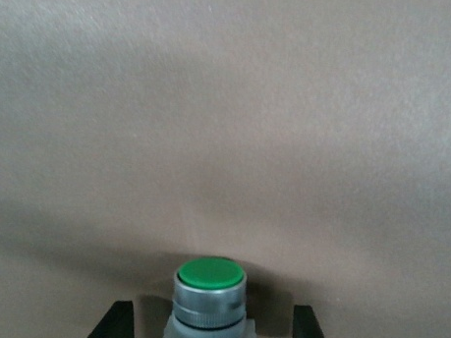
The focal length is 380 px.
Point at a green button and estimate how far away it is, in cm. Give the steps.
Position in the image: (201, 273)
Edges: (178, 273), (243, 273)
Size in the image = 243 - 178 = 65 px
Real size ≈ 2.3 cm
Distance from the camera = focal length * real size / size in the image = 380 * 2.3 / 65 = 13.4 cm
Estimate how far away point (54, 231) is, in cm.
15.2
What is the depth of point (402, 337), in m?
0.158
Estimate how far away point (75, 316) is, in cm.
16.1
